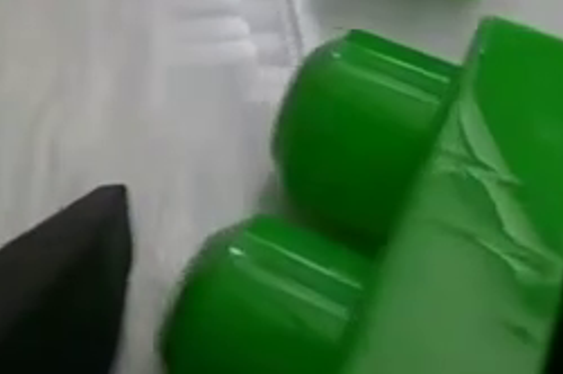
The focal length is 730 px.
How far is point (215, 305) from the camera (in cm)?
8.1
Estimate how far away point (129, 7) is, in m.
0.125
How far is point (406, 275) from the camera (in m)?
0.074
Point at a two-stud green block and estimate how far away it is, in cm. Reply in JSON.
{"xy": [356, 343], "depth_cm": 7.1}
